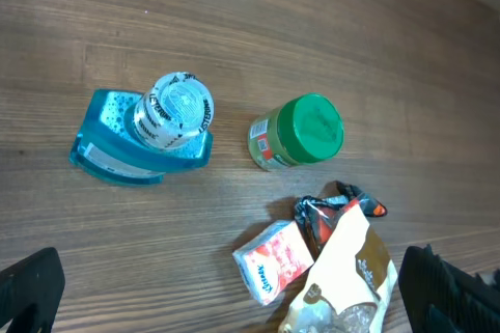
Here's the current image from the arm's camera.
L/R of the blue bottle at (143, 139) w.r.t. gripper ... left
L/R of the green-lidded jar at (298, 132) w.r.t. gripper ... right
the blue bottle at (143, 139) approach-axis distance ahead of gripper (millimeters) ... 81
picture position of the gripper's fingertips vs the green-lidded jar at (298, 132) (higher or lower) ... lower
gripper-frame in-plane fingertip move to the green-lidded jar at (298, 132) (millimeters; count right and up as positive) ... (60, -51)
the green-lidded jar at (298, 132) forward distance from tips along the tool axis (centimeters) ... 21
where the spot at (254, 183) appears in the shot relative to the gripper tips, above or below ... above
